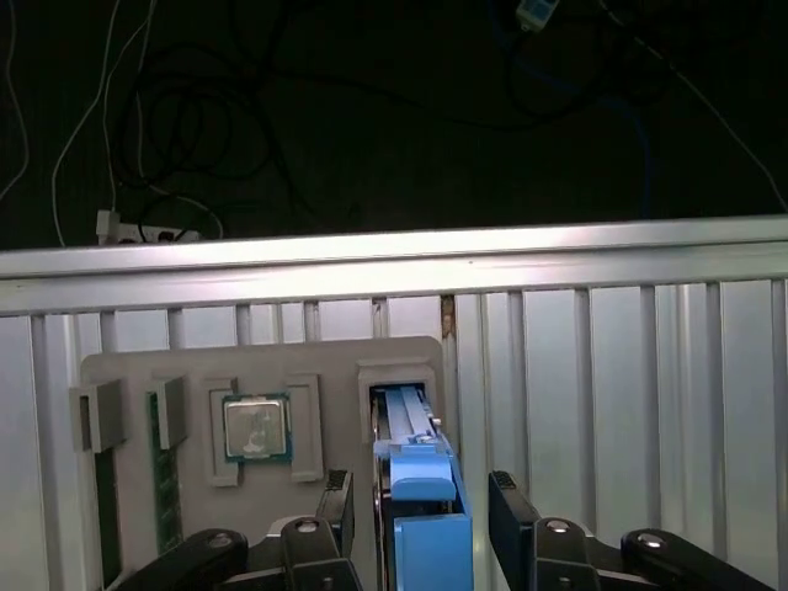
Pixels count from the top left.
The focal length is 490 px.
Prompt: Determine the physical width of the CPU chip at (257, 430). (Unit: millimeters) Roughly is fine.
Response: 36mm

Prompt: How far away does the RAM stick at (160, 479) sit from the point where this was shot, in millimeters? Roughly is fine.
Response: 255mm

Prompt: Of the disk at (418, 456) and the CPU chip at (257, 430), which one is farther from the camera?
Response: The CPU chip

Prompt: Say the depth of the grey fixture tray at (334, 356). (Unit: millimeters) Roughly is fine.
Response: 278mm

